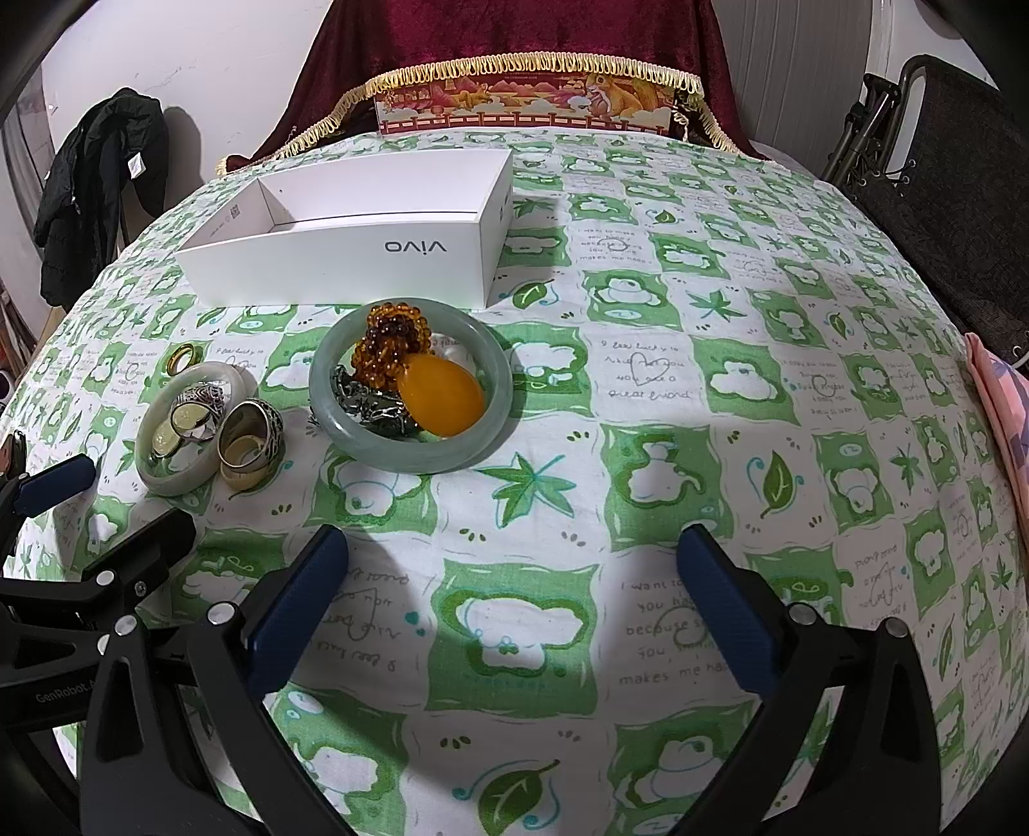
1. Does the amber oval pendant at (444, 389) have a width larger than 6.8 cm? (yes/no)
No.
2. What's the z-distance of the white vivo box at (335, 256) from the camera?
15.4 cm.
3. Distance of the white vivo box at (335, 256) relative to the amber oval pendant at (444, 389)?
9.1 cm.
